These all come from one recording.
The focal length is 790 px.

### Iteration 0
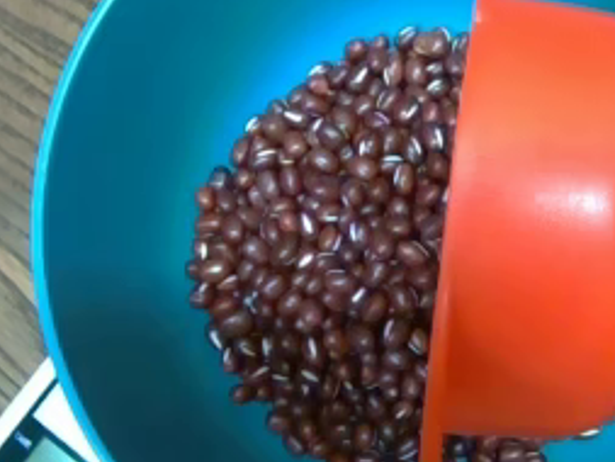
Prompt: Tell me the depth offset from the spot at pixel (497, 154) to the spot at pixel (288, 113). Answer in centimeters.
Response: 10.9 centimetres.

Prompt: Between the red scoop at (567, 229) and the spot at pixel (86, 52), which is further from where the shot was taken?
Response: The spot at pixel (86, 52).

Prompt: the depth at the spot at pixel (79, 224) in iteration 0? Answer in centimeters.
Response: 16.7 centimetres.


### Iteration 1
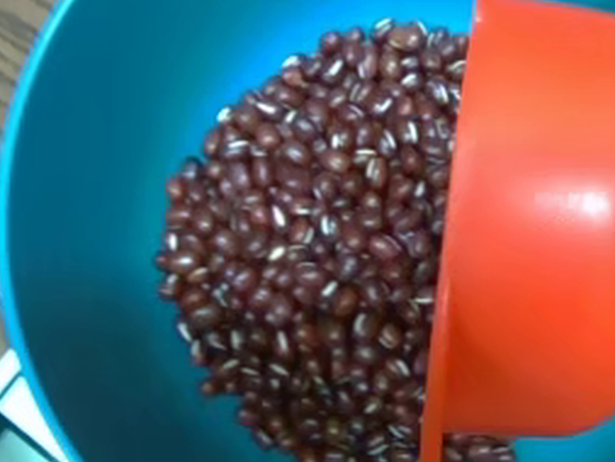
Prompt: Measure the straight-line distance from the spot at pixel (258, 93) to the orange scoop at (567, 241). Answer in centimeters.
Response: 12.6 centimetres.

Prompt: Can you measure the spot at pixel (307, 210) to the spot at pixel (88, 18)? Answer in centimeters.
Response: 6.4 centimetres.

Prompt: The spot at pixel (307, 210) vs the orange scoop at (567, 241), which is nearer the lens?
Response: The orange scoop at (567, 241).

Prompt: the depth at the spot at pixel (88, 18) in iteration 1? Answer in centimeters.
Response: 16.6 centimetres.

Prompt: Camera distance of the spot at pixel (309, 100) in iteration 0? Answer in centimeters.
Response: 21.1 centimetres.

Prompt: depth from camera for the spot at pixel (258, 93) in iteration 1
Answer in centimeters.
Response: 21.2 centimetres.

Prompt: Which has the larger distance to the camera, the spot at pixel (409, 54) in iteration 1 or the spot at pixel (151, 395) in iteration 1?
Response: The spot at pixel (409, 54) in iteration 1.

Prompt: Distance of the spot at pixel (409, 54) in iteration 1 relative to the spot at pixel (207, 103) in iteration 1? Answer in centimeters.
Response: 5.3 centimetres.

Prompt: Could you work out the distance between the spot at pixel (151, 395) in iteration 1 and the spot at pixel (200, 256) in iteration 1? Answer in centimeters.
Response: 3.7 centimetres.

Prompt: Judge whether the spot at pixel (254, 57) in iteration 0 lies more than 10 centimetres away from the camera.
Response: Yes.

